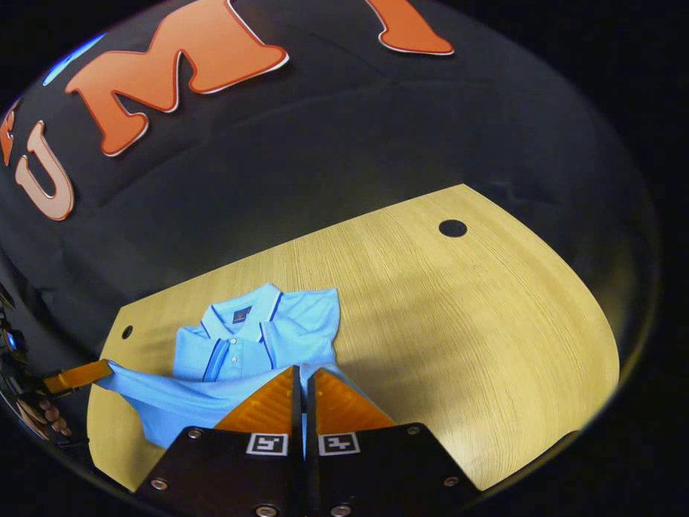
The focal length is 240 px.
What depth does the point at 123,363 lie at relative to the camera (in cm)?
31.1

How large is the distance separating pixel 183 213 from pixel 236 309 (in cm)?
23.8

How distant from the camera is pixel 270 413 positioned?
0.082 meters

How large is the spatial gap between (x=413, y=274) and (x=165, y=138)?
18.37 inches

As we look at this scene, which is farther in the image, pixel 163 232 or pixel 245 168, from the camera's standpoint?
pixel 163 232

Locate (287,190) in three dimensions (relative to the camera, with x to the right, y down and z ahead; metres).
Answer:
(-0.100, -0.142, 0.411)

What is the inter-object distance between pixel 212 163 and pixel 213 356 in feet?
1.176

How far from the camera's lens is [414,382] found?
225 millimetres

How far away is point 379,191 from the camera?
0.465 meters

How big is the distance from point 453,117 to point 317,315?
47.4cm

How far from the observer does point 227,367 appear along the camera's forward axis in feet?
0.938

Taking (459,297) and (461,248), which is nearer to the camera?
(459,297)

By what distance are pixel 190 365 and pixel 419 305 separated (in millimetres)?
371

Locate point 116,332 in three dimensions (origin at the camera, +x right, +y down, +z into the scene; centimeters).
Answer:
(-62.0, 23.5, 40.2)

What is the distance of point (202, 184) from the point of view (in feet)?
1.147

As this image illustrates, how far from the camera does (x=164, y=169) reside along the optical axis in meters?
0.300

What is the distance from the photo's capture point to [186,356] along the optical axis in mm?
311

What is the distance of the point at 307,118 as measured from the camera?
314mm

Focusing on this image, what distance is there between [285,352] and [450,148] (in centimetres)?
50.7

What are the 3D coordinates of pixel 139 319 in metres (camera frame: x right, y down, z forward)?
(-0.509, 0.176, 0.422)

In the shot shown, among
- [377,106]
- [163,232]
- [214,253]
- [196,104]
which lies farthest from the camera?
[214,253]

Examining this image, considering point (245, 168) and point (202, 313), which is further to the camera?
point (202, 313)

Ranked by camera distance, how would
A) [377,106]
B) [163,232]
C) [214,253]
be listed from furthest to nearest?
[214,253] → [163,232] → [377,106]
